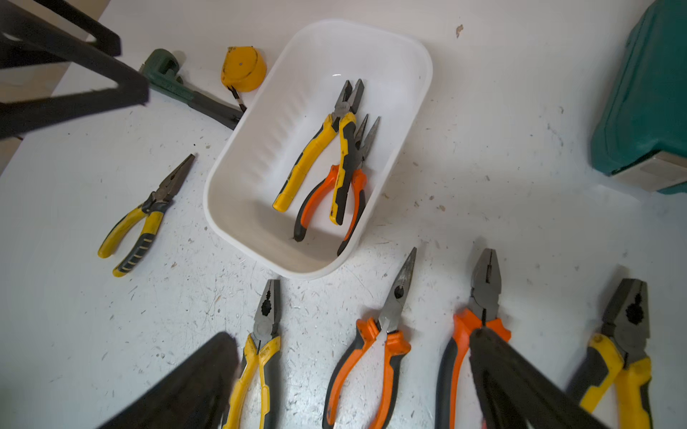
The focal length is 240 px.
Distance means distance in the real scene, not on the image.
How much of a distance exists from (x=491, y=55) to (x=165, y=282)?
471 millimetres

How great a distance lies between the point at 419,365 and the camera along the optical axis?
8.62 inches

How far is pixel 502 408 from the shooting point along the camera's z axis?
7.9cm

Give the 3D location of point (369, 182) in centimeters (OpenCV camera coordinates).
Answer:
(2.6, -3.0, 27.5)

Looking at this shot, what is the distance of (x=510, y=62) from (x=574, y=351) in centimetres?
28.8

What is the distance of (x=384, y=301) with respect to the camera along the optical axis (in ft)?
0.79

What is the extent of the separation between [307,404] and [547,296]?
239mm

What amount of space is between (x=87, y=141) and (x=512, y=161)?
0.60 meters

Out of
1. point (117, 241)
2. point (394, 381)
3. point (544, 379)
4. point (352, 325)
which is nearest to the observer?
point (544, 379)

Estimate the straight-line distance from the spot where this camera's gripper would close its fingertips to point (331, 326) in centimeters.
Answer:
16.0

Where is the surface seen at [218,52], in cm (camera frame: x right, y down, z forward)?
(-20.5, -23.5, 38.3)

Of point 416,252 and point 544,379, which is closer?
point 544,379

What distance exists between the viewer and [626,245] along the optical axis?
215mm

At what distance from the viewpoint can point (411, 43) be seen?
9.95 inches

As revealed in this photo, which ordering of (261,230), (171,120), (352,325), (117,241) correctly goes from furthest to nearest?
(171,120) > (117,241) > (261,230) > (352,325)

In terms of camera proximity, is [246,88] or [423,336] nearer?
[423,336]

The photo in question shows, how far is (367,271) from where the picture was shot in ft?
0.82

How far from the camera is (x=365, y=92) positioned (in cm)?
30.7

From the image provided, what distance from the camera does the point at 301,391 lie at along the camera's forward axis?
0.23m

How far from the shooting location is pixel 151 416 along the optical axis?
58mm

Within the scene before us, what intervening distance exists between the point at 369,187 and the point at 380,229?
4.7cm

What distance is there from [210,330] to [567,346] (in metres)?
0.34

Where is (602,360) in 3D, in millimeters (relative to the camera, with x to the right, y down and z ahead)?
(196, 108, 185)

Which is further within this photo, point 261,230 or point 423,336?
point 261,230

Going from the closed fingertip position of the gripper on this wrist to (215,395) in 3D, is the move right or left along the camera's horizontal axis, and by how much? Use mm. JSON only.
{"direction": "left", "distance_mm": 47}

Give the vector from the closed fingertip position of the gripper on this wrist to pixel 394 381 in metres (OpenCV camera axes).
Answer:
(0.041, 0.087, 0.112)

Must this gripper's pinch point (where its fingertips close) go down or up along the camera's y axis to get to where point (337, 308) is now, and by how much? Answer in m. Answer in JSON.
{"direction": "down", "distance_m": 0.043}
